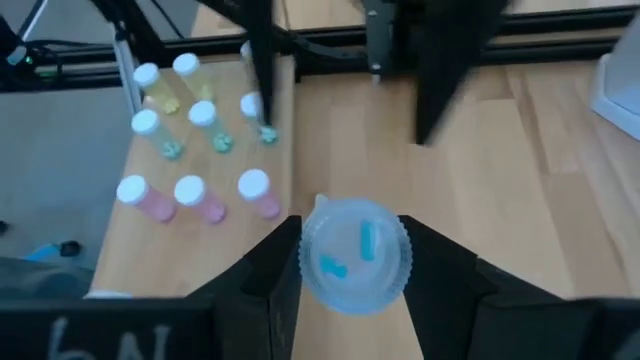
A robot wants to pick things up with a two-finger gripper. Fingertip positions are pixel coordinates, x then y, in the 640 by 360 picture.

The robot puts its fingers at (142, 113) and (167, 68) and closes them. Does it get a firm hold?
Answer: Yes

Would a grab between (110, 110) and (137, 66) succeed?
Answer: No

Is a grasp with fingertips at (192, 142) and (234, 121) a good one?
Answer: Yes

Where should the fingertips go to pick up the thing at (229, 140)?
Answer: [[192, 140], [232, 118]]

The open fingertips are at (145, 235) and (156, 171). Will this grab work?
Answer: Yes

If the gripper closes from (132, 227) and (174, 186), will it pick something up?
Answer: Yes

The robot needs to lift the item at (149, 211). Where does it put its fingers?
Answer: [[130, 222], [166, 182]]

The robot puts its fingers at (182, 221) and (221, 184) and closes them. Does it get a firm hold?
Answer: Yes

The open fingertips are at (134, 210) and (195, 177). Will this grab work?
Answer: No

